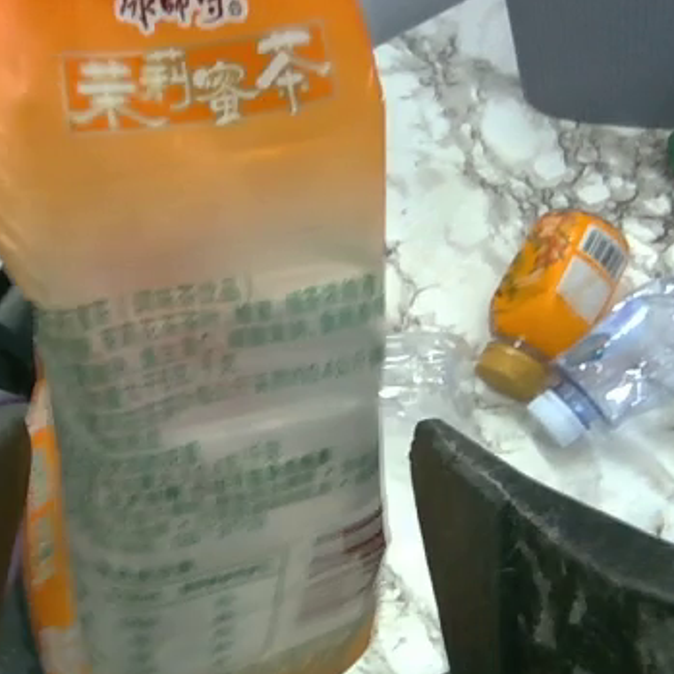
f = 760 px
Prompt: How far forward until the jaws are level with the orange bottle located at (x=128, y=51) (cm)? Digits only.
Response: 0.9

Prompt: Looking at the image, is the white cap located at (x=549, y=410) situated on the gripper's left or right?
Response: right

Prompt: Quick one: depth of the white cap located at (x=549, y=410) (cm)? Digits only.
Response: 43.4

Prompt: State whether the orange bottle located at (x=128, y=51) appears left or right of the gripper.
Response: left

